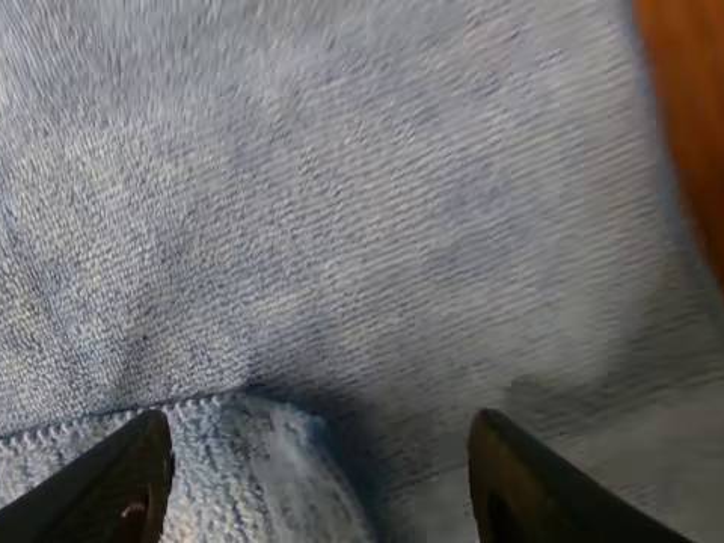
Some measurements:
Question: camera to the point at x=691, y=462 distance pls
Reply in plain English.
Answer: The estimated depth of the point at x=691, y=462 from the camera is 13.2 centimeters.

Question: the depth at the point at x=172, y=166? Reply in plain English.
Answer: Measured from the camera, the point at x=172, y=166 is 11.0 centimeters away.

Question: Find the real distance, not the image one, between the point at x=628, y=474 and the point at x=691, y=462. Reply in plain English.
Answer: The segment joining the point at x=628, y=474 and the point at x=691, y=462 has a length of 1.6 centimeters.

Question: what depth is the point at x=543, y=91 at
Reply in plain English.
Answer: The camera is separated from the point at x=543, y=91 by 11.5 centimeters.

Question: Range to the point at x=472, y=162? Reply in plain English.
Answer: From the lens, the point at x=472, y=162 is about 11.6 centimeters away.

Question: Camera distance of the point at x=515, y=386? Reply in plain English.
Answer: The point at x=515, y=386 is at a depth of 12.5 centimeters.

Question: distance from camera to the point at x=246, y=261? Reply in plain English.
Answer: The point at x=246, y=261 is at a depth of 11.4 centimeters.

